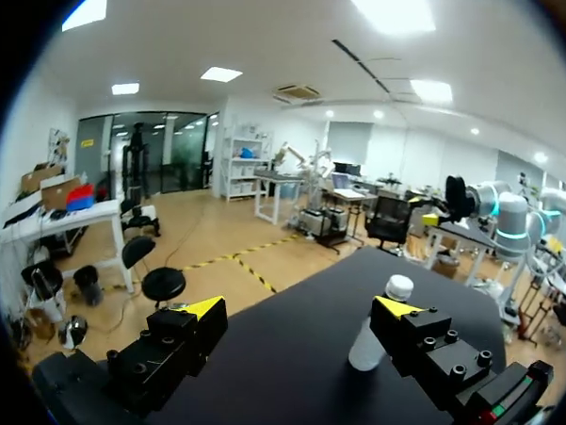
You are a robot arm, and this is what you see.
**For this image, determine the depth of the bottle at pixel (365, 344). Report lengths in m.**
0.26 m

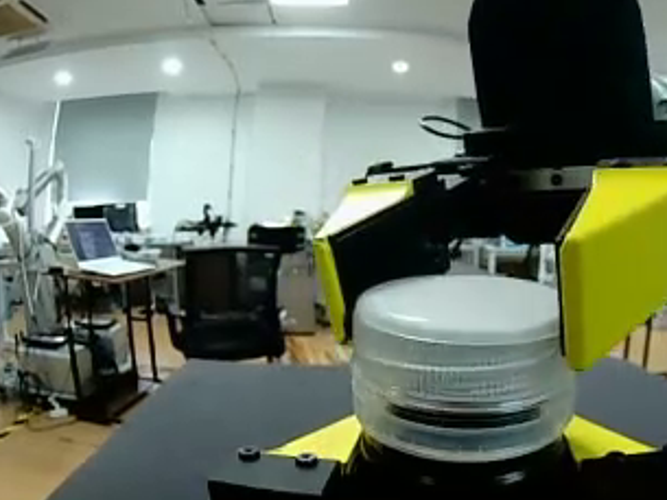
**For this image, determine the depth of the spot at pixel (379, 330). Report lengths in m.**
0.09 m

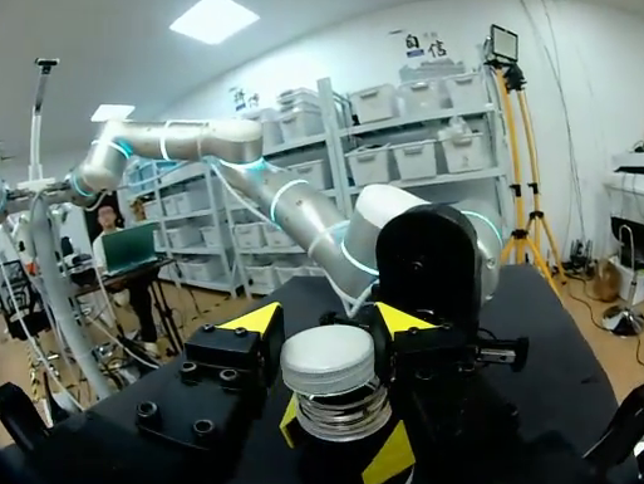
**For this image, determine the depth of the spot at pixel (399, 186). Report lengths in m.**
1.71 m

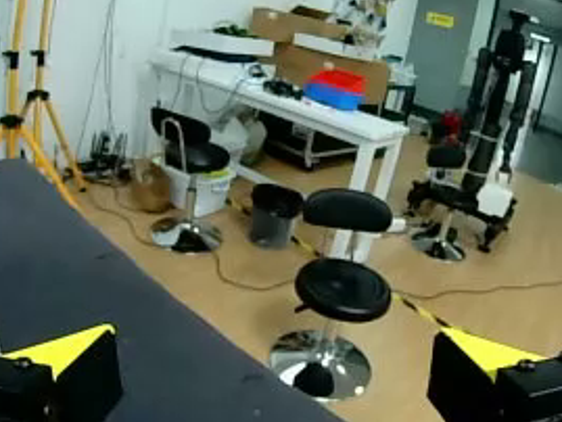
**For this image, determine the depth of the spot at pixel (521, 59). Report lengths in m.**
2.51 m

